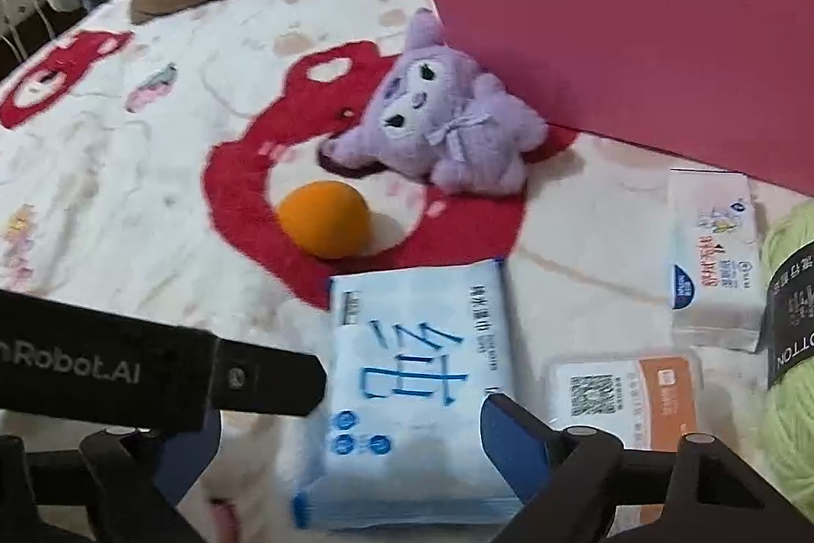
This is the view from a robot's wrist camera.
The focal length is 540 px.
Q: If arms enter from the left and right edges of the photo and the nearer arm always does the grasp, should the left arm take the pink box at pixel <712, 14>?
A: No
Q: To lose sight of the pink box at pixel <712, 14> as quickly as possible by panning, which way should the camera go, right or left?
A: Left
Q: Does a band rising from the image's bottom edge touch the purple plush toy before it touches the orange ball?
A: No
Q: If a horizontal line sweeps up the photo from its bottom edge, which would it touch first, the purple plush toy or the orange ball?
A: The orange ball
